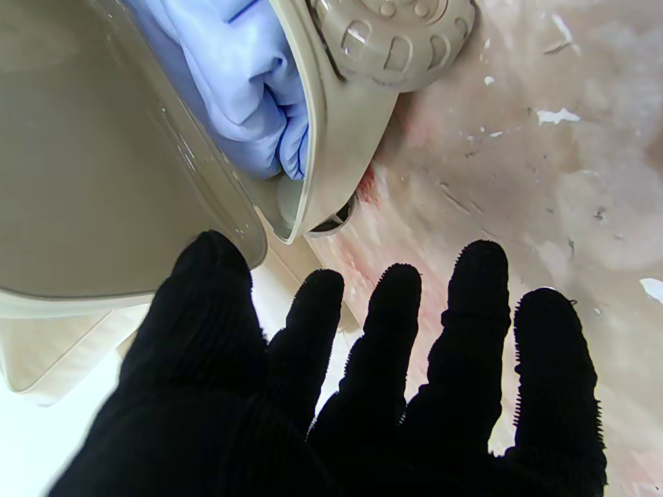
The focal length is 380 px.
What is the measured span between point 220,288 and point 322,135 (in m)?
0.088

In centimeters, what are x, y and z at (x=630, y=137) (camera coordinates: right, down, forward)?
(8.8, -3.3, 11.5)

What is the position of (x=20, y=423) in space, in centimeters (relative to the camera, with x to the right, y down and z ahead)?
(-35.2, 19.8, 40.3)

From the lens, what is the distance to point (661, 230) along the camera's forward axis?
4.72 inches

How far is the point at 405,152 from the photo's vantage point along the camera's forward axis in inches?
8.31

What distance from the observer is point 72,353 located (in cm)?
38.3

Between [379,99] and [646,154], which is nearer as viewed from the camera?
[646,154]

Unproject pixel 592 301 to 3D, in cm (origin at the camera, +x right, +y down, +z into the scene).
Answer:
(10.4, 2.1, 15.4)

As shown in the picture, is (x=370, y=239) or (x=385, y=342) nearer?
(x=385, y=342)

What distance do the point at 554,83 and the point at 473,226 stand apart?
0.080 m

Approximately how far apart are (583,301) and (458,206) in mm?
69

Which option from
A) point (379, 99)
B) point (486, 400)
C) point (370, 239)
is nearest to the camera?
point (486, 400)

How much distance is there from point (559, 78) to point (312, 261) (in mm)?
411

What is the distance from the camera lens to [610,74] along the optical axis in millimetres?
111

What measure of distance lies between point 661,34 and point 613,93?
18 millimetres

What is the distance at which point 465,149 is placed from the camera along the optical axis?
0.172m

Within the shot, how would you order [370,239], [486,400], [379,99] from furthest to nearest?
[370,239]
[379,99]
[486,400]

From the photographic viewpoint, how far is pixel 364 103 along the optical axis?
0.474ft

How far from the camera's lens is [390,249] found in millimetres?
283

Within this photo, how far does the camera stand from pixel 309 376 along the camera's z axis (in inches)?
4.69

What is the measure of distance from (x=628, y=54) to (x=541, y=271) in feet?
0.297

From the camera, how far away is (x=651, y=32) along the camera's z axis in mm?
99
